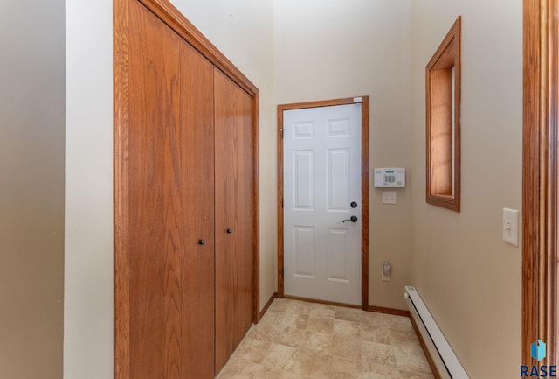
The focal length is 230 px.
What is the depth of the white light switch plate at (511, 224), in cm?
86.1
